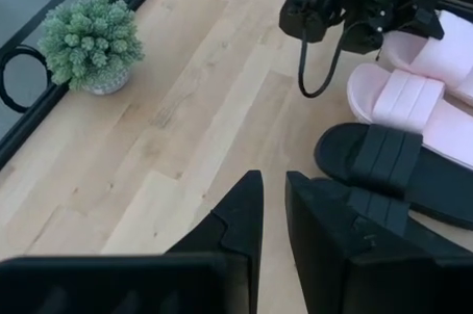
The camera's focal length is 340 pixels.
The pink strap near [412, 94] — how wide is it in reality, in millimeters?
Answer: 72 mm
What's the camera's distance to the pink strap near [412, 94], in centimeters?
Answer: 47.3 cm
